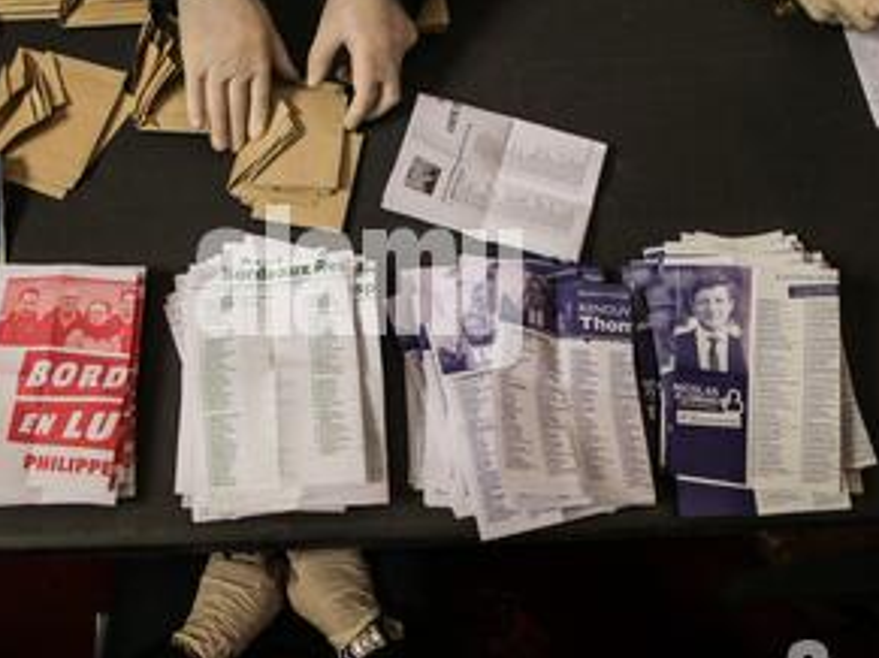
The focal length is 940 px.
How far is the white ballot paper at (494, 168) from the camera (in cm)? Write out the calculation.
Endpoints: (398, 150), (594, 204)
Actual size ≈ 23.9 cm
Size in the image = √((594 - 398)² + (204 - 150)²) = 203 px
Depth = focal length · actual size / size in the image = 940 · 23.9 / 203 = 110.7 cm
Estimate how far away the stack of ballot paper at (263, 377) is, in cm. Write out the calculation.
Endpoints: (276, 238), (276, 514)
Actual size ≈ 29.2 cm
Size in the image = 514 - 238 = 276 px
Depth = focal length · actual size / size in the image = 940 · 29.2 / 276 = 99.4 cm
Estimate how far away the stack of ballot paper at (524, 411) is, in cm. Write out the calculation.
Endpoints: (510, 251), (510, 536)
Actual size ≈ 30.5 cm
Size in the image = 536 - 251 = 285 px
Depth = focal length · actual size / size in the image = 940 · 30.5 / 285 = 100.6 cm
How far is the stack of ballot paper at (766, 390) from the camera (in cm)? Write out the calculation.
Endpoints: (708, 232), (767, 515)
Actual size ≈ 31.6 cm
Size in the image = √((767 - 708)² + (515 - 232)²) = 289 px
Depth = focal length · actual size / size in the image = 940 · 31.6 / 289 = 102.8 cm
